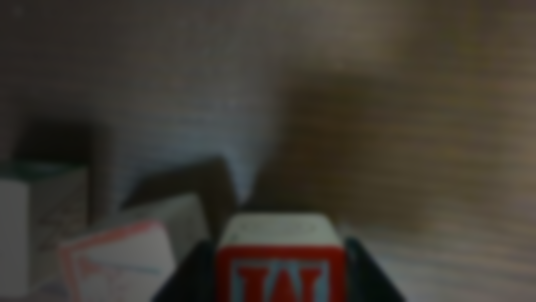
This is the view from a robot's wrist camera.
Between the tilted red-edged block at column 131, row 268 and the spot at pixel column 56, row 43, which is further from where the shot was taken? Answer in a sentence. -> The spot at pixel column 56, row 43 is the farther one.
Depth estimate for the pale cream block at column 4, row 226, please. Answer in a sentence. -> The camera is 99 millimeters from the pale cream block at column 4, row 226.
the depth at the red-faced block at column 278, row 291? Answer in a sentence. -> It's roughly 79 millimeters from the lens.
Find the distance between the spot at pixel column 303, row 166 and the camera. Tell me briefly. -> 118 millimeters.
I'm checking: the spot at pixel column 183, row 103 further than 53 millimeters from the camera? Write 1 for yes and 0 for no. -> 1
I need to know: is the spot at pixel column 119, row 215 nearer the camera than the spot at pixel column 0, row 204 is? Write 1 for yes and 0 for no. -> 0
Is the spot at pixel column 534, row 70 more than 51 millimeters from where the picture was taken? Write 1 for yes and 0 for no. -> 1
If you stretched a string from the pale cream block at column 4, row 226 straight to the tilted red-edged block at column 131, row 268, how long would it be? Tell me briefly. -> Best guess: 35 millimeters.
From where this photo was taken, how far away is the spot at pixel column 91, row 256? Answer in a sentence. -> It's roughly 98 millimeters from the lens.
